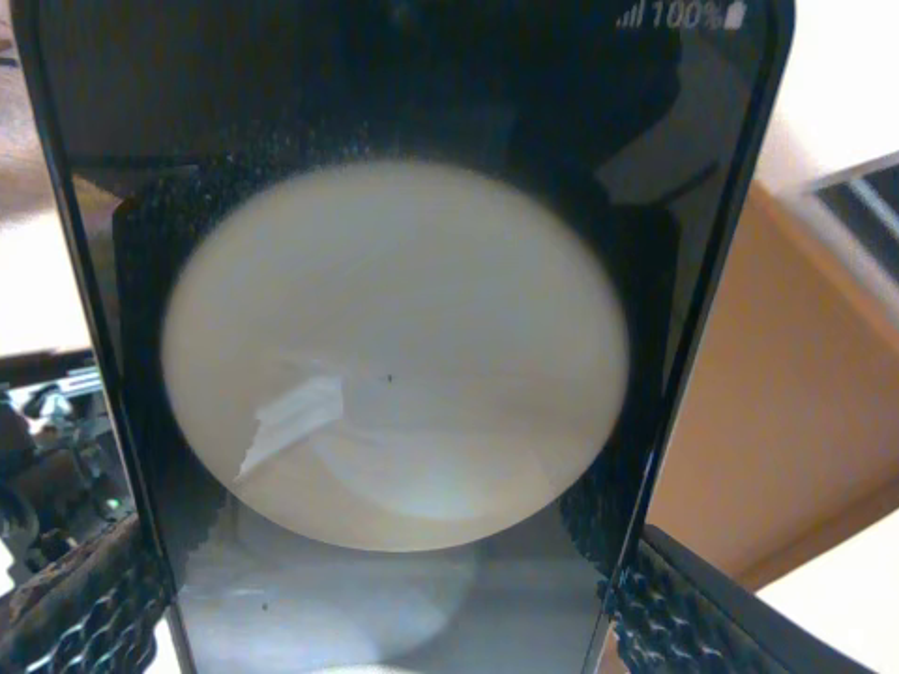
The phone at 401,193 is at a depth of 6.9 cm.
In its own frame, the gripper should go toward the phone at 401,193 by 0.1 cm right and 5.7 cm up.
